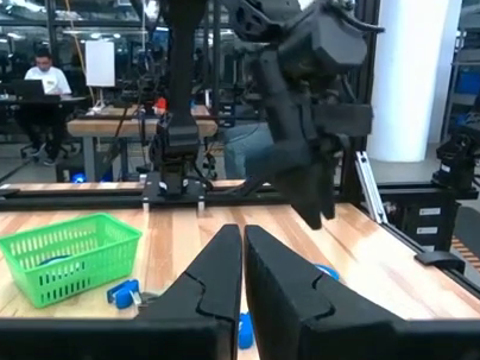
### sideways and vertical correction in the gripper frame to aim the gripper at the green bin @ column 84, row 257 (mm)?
156 millimeters left; 192 millimeters down.

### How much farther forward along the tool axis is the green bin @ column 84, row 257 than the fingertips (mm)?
295 millimeters.

